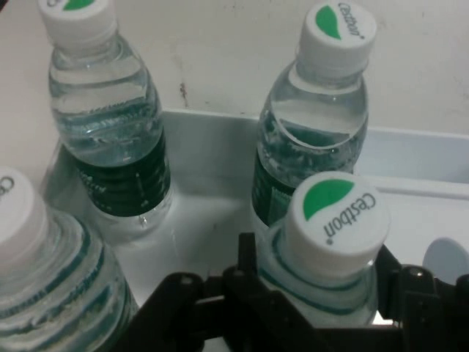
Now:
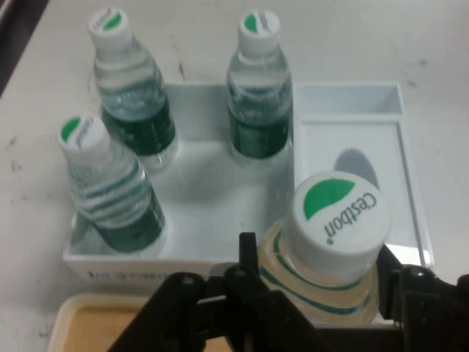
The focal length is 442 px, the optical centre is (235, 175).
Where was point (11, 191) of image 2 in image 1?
out of view
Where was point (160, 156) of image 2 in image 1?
[144, 216]
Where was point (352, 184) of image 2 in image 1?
moved
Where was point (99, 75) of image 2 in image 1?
[55, 90]
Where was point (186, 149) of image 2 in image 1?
[184, 206]
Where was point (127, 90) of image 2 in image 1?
[101, 117]
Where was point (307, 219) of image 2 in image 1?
moved
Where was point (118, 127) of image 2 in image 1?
[83, 173]
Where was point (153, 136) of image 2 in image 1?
[137, 190]
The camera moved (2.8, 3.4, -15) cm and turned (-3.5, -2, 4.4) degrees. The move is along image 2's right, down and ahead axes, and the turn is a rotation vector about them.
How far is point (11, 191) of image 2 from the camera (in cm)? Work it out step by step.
In image 1: out of view, so can't triangulate
Depth ≈ 48.9 cm
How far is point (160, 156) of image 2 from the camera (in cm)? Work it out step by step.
In image 1: (144, 216)
Lens distortion: small
Without the rotation = (144, 216) rotated by (3.5, 2, -4.4) degrees = (163, 195)
Shift in y = 195 - 156 = 39 px
Pixels from centre = 195 - 175 = 20 px
Depth = (focal length * move down - pixels from centre * move ahead) / shift = (442 * 3.4 - 20 * (-15)) / 39 = (1502.8 - (-300)) / 39 = 1802.8 / 39 = 46.2 cm
